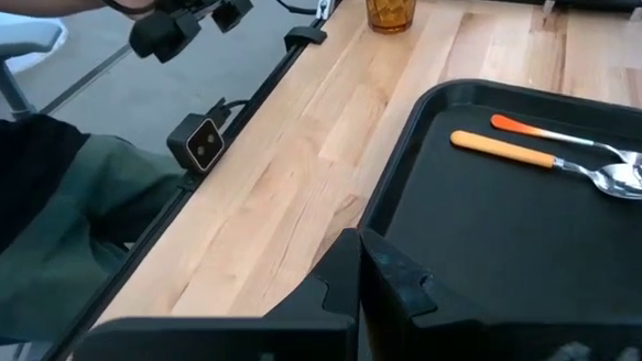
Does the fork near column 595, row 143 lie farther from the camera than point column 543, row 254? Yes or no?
yes
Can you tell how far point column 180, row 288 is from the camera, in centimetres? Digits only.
32
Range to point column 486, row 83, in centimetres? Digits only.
40
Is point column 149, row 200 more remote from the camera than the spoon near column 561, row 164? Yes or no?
yes
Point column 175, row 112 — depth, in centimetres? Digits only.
173
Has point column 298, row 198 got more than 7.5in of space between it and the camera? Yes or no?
yes
